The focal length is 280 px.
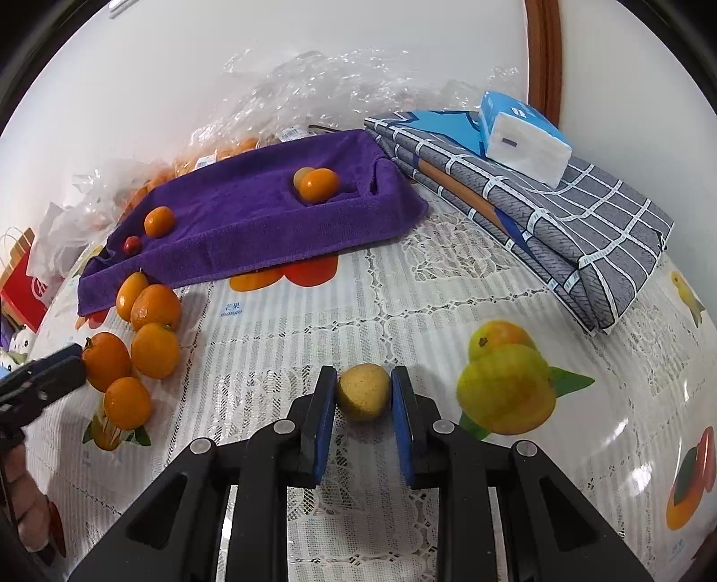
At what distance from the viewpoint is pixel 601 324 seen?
11.4 cm

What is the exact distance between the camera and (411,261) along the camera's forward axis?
7.09 inches

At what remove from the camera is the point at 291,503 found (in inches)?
3.59

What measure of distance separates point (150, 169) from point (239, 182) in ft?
0.835

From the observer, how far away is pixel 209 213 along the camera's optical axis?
262 millimetres

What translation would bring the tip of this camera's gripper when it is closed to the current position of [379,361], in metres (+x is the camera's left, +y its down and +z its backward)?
(-0.007, -0.008, -0.007)

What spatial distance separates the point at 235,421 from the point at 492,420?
0.403 ft

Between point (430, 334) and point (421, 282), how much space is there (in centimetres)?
3.9

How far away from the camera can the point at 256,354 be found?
14.6cm

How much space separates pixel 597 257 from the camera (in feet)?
0.414

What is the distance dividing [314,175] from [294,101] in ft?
0.862

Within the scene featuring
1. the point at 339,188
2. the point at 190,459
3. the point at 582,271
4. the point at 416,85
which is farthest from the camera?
the point at 416,85

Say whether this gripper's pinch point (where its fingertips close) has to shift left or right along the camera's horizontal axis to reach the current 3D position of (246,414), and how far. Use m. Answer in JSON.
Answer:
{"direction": "left", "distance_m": 0.060}

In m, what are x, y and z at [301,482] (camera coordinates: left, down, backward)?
(0.018, 0.050, -0.065)

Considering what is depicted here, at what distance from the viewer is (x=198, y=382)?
13.6cm

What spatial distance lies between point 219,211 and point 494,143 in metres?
0.294

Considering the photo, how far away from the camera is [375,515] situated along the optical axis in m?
0.086

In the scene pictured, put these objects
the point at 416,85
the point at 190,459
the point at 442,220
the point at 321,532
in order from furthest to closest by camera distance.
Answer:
the point at 416,85 > the point at 442,220 > the point at 321,532 > the point at 190,459

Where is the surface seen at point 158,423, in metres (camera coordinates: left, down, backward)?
(0.120, 0.069, -0.117)

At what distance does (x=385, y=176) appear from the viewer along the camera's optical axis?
196mm

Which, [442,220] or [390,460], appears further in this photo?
[442,220]

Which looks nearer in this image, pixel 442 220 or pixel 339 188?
pixel 442 220

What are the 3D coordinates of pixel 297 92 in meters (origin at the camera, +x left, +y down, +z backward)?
(0.110, -0.353, -0.347)

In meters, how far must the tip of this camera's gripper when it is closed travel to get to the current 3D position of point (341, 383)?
0.021

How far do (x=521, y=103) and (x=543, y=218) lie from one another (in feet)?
0.810

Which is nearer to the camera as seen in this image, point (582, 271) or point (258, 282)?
point (582, 271)

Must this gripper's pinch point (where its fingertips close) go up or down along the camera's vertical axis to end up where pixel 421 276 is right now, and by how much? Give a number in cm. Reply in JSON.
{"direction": "up", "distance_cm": 5.4}
